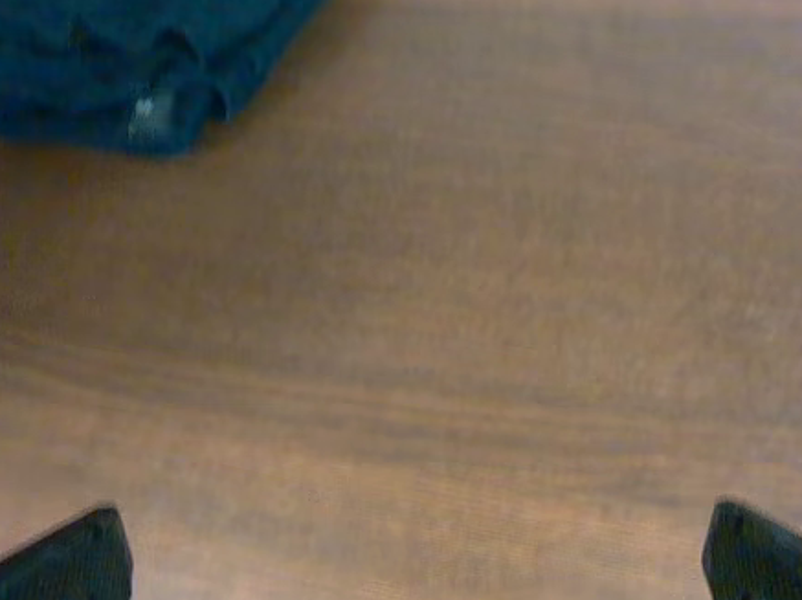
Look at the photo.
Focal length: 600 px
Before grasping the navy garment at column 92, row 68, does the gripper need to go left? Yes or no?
Yes
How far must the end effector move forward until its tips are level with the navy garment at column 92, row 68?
About 301 millimeters
